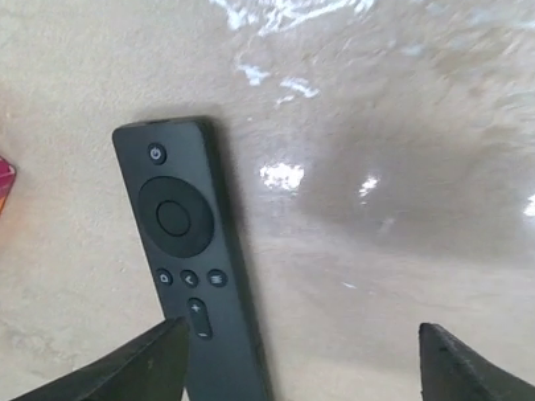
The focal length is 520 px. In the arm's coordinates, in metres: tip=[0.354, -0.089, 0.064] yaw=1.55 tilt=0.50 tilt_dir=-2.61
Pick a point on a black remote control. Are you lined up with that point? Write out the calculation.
Black remote control: pixel (168, 159)
Going straight down, the gripper lands at: (345, 254)
Gap right in the picture ≈ -0.062 m
Gap up in the picture ≈ 0.036 m
Picture right, in the arm's axes = (cos(yaw), sin(yaw)) = (cos(1.55), sin(1.55)) = (0.021, 1.000)
Picture up, in the arm's axes = (-sin(yaw), cos(yaw)) = (-1.000, 0.021)
Move = gap right × picture right + gap up × picture up = -0.062 × (0.021, 1.000) + 0.036 × (-1.000, 0.021) = (-0.037, -0.061) m
Target = tip + move = (0.354, -0.089) + (-0.037, -0.061) = (0.317, -0.150) m
Length of the move = √((-0.037)² + (-0.061)²) = 0.071 m
Lined up (within 0.02 m)? 0.071 ≥ 0.02, so no
